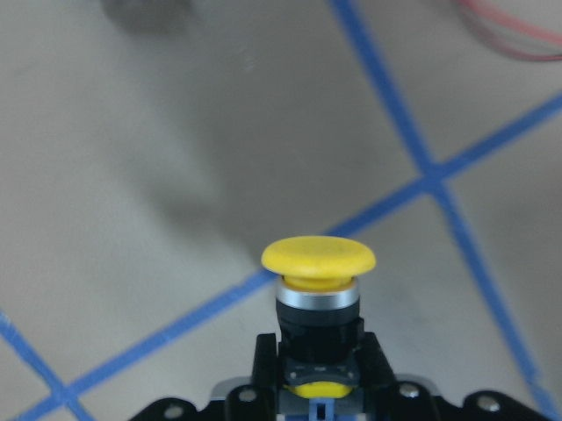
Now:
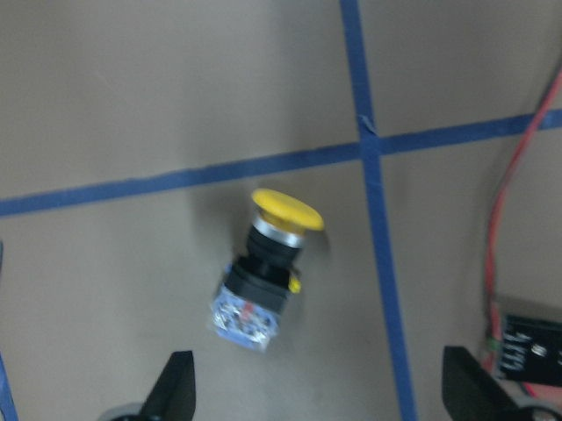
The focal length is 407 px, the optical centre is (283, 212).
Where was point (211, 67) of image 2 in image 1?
out of view
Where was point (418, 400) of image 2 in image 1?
[374, 25]
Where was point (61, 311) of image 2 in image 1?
out of view
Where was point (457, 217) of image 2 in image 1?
out of view
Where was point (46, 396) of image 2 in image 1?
out of view
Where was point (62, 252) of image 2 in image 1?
out of view
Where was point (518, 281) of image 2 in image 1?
out of view
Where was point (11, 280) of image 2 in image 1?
out of view
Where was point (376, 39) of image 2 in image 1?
out of view
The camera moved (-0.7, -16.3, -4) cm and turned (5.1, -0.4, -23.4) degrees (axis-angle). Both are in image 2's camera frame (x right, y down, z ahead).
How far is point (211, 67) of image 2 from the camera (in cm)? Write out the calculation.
In image 1: out of view, so can't triangulate
Estimated depth ≈ 22.4 cm
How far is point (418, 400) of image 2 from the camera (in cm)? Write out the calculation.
In image 1: (374, 25)
Lens distortion: small
Without the rotation = (374, 25) rotated by (-5.1, 0.4, 23.4) degrees = (432, 116)
Shift in y = 116 − 400 = -284 px
Pixels from centre = 116 − 212 = -96 px
Depth = (focal length × move down − pixels from centre × move ahead) / shift = (407 × (-16.3) − (-96) × (-4)) / (-284) = (-6634.1 − 384) / (-284) = -7018.1 / (-284) = 24.7 cm
